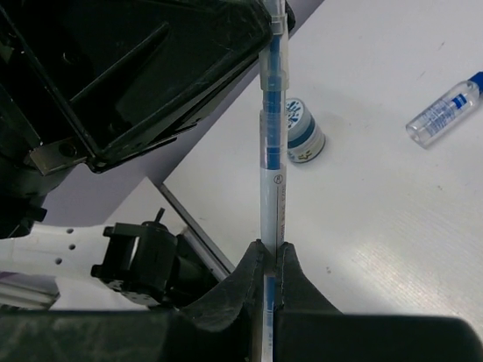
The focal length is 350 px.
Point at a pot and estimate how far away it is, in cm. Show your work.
Pixel: (301, 131)
Endpoints: (305, 104), (307, 161)
Size in the image = sqrt((307 - 305)**2 + (161 - 104)**2) = 57 px
Real size ~ 8.0 cm
Depth = focal length * real size / size in the image = 350 * 8.0 / 57 = 49.1 cm
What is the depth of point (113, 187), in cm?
65.4
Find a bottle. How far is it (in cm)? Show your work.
Pixel: (454, 105)
Endpoints: (448, 91), (467, 115)
Size in the image = sqrt((467 - 448)**2 + (115 - 91)**2) = 31 px
Real size ~ 3.8 cm
Depth = focal length * real size / size in the image = 350 * 3.8 / 31 = 42.9 cm
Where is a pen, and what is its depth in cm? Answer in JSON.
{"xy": [274, 131], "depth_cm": 12.0}
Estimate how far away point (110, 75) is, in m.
0.123
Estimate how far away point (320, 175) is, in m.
0.483
